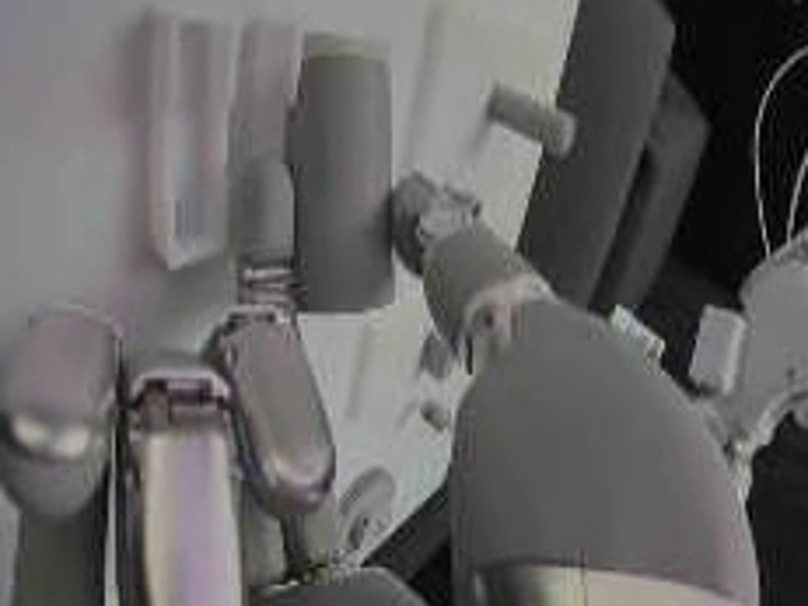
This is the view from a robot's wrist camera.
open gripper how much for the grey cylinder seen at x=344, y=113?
Around 1.0 inches.

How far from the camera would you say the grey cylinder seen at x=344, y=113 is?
Around 4.9 inches.

